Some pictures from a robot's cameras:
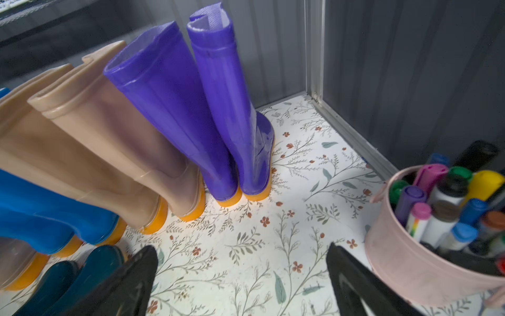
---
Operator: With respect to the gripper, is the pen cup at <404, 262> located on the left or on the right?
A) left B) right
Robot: B)
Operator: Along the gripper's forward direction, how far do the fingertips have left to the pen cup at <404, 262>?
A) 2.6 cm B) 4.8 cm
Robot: B)
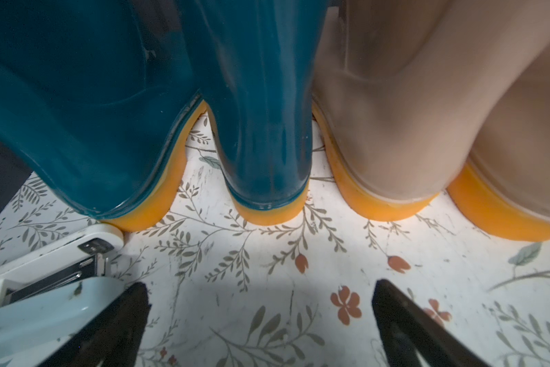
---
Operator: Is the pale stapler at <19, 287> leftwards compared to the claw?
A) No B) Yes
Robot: B)
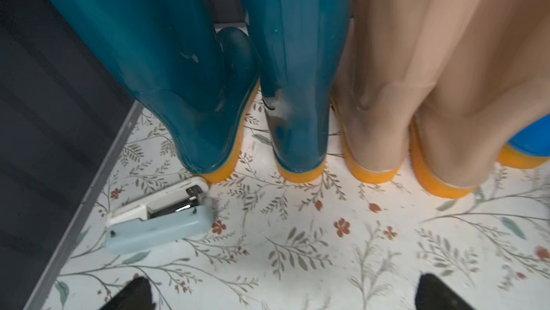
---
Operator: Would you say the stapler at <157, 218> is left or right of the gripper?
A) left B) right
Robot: A)
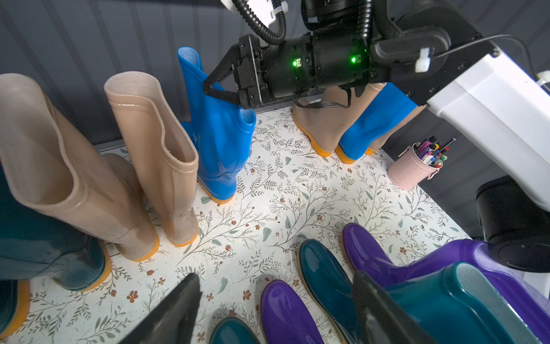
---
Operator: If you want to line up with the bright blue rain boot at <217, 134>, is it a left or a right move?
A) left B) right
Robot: A)
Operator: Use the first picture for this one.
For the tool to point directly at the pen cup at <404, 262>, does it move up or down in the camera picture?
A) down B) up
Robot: A)
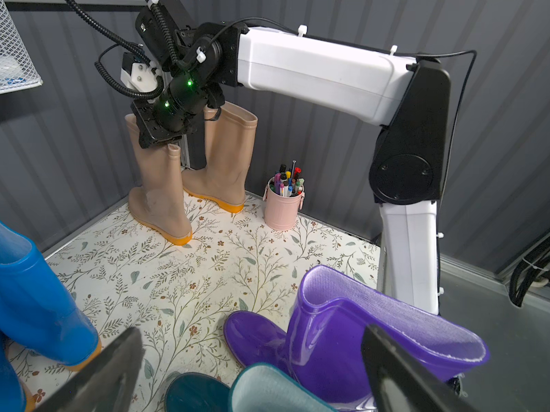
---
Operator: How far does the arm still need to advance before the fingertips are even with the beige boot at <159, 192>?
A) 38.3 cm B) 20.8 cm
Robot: A)
